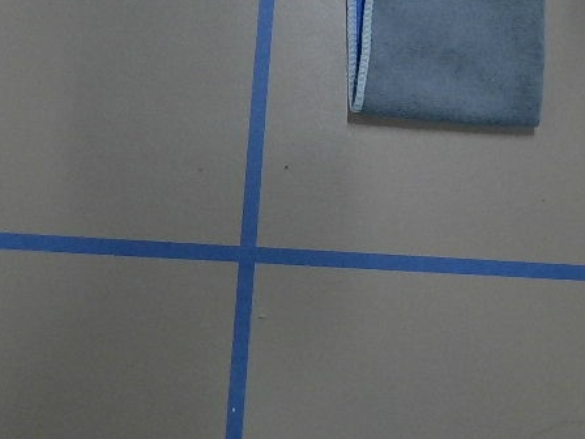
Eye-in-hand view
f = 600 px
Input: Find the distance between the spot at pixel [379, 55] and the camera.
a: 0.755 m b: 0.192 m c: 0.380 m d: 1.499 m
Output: c
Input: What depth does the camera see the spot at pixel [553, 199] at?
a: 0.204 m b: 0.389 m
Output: b
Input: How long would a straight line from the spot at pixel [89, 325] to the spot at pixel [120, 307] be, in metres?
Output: 0.021 m
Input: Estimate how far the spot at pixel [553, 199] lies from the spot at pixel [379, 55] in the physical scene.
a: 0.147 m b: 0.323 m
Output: a
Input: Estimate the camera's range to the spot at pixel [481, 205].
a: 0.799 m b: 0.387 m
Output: b
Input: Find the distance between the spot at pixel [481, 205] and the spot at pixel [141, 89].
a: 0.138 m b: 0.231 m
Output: b
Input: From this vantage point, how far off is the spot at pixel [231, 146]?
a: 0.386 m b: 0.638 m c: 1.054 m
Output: a
